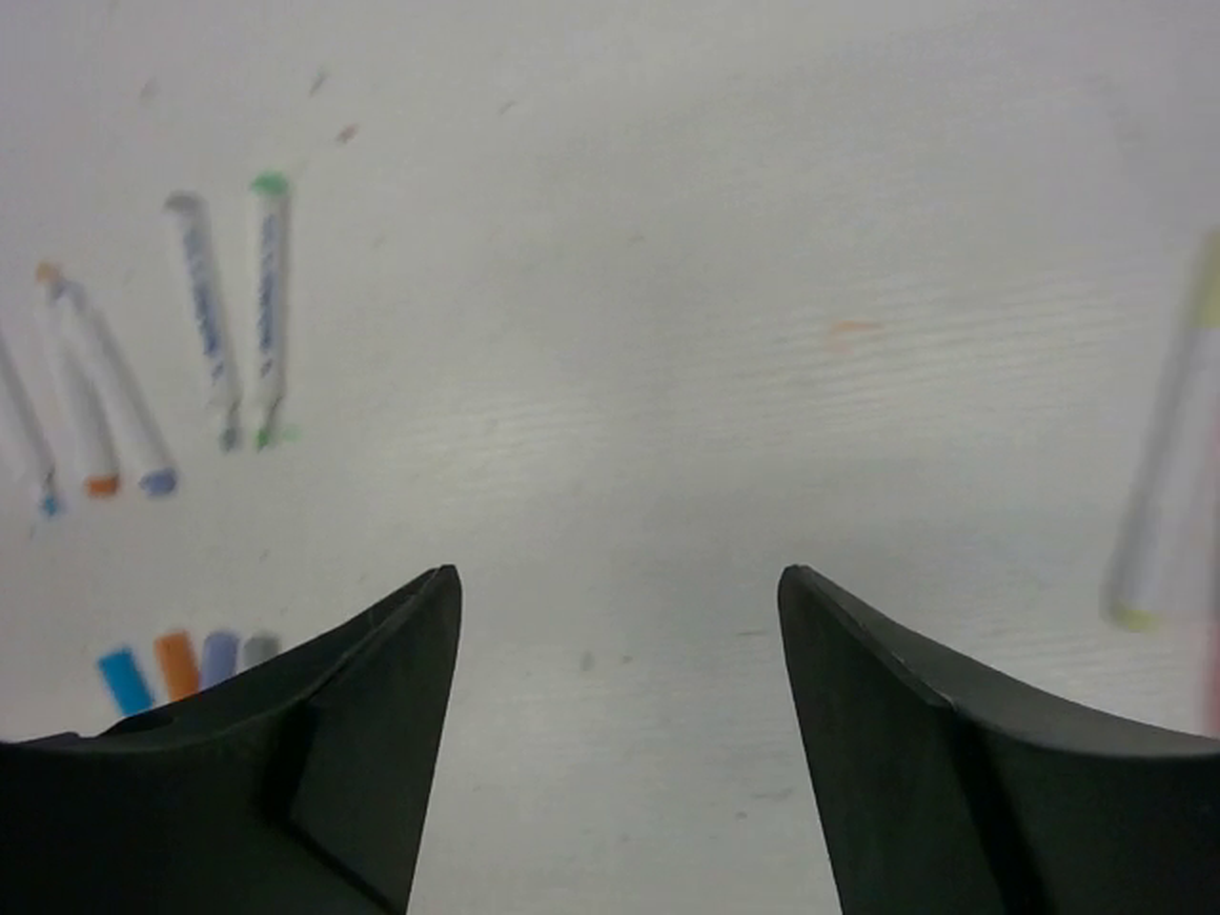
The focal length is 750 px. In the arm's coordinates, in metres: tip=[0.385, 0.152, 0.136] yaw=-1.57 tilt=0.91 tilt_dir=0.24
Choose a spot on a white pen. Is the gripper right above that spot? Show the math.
White pen: pixel (187, 214)
Going straight down, the gripper lands at: (722, 518)
Gap right in the picture: about -0.232 m
Gap up in the picture: about 0.127 m
Picture right, in the arm's axes = (cos(yaw), sin(yaw)) = (cos(-1.57), sin(-1.57)) = (0.001, -1.000)
Picture up, in the arm's axes = (-sin(yaw), cos(yaw)) = (1.000, 0.001)
Move = gap right * picture right + gap up * picture up = -0.232 * (0.001, -1.000) + 0.127 * (1.000, 0.001) = (0.127, 0.232) m
Target = tip + move = (0.385, 0.152) + (0.127, 0.232) = (0.512, 0.384) m
Length of the move = sqrt(0.127^2 + 0.232^2) = 0.264 m
Lined up (within 0.02 m)? 0.264 >= 0.02, so no
